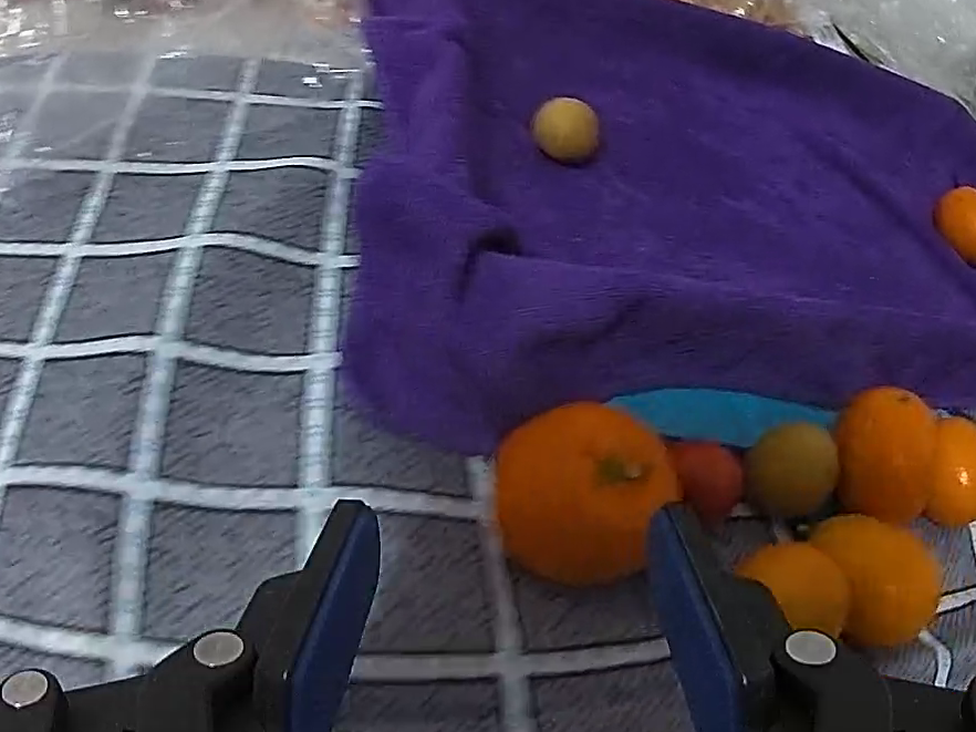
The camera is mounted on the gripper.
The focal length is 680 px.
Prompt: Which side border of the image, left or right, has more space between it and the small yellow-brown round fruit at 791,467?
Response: left

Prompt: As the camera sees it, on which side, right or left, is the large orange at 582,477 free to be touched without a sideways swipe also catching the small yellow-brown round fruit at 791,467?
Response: left

